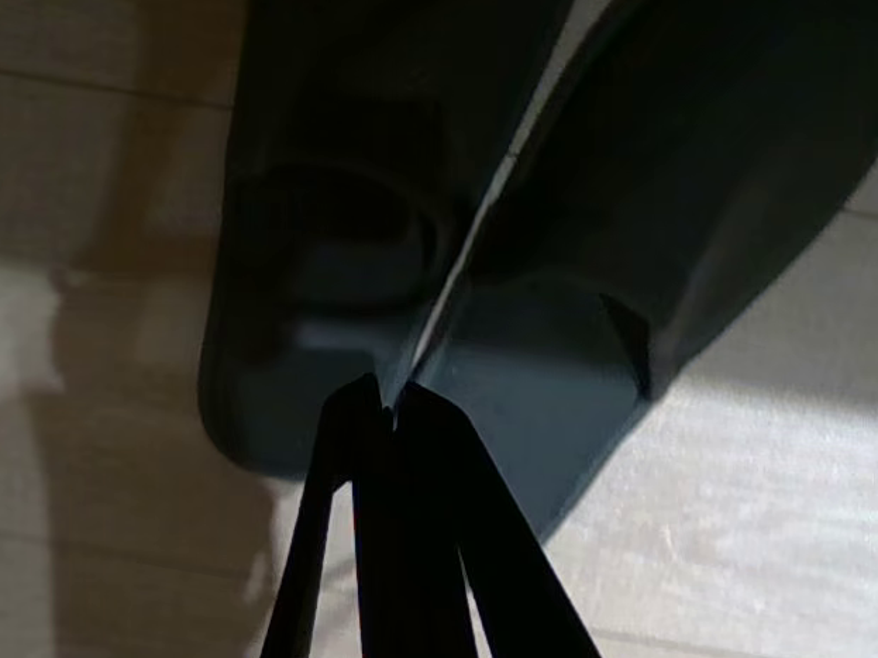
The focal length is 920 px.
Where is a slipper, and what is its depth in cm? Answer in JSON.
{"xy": [720, 110], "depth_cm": 29.0}
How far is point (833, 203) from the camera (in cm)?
31.3
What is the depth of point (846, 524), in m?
0.386
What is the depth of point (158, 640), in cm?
42.7
